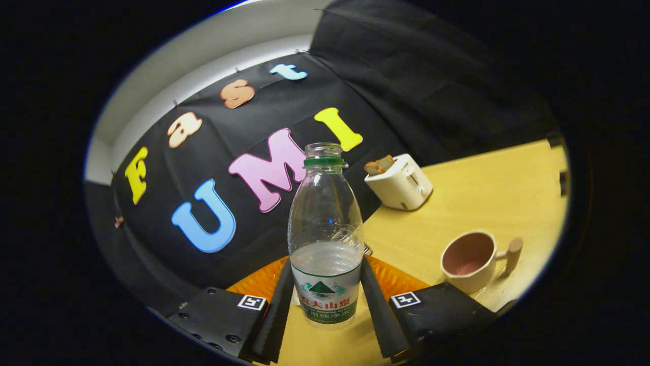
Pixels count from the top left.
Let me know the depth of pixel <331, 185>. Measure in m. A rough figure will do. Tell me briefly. Estimated at 0.12 m.
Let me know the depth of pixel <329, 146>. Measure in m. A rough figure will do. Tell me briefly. Estimated at 0.12 m.
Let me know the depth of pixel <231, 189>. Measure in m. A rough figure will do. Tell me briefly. Estimated at 0.61 m.
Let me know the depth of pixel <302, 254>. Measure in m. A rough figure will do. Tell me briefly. Estimated at 0.11 m.
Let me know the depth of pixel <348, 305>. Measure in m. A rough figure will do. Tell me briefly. Estimated at 0.11 m.
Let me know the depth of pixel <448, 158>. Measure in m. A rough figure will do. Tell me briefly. Estimated at 0.83 m.
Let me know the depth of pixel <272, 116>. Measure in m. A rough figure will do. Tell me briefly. 0.73 m from the camera.
